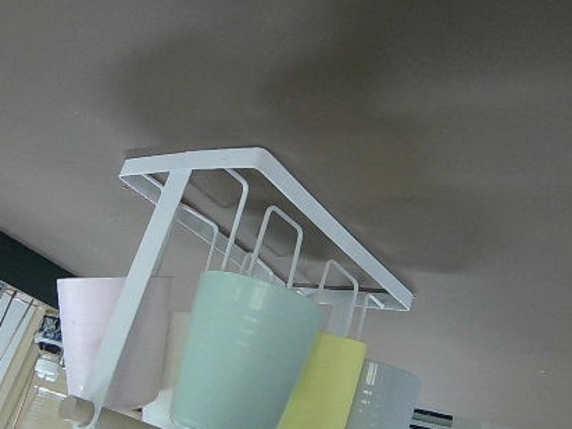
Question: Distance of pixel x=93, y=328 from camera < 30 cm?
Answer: no

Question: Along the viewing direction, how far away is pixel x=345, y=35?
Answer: around 27.5 cm

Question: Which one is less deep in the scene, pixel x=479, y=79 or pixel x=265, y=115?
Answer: pixel x=479, y=79

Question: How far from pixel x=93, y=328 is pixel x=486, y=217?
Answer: around 24.7 cm

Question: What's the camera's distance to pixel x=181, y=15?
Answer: around 29.6 cm

